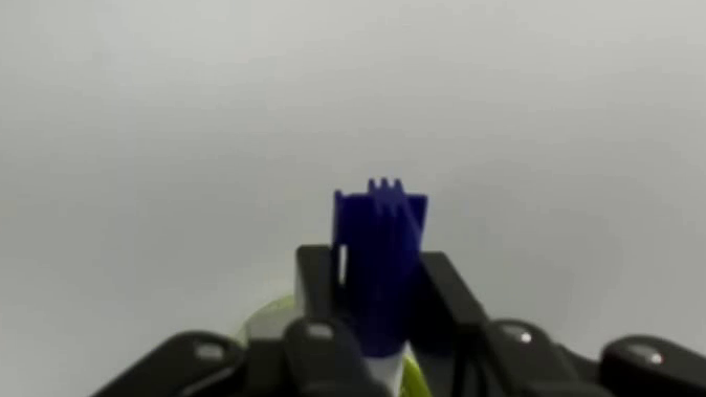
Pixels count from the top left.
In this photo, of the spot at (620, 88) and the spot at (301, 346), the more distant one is the spot at (620, 88).
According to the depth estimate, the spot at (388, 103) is 37.4 centimeters from the camera.
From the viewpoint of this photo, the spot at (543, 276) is 38.6 centimeters away.
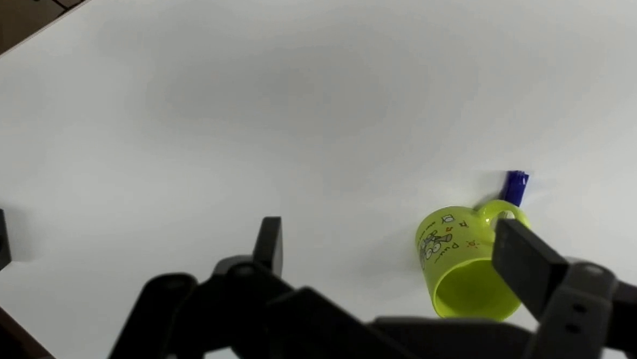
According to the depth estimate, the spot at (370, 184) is 43.5 centimeters from the camera.
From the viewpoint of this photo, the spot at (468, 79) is 38.1 centimeters away.
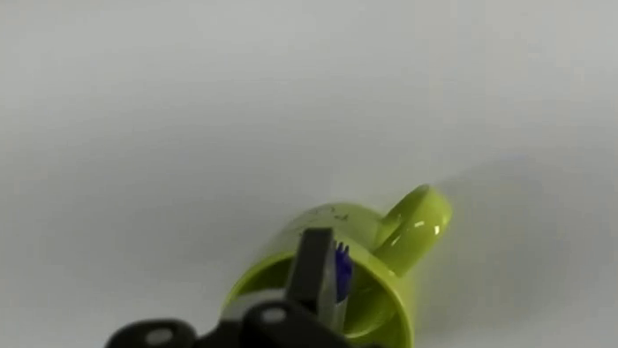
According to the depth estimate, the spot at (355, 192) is 36.3 centimeters from the camera.
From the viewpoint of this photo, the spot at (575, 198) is 34.1 centimeters away.
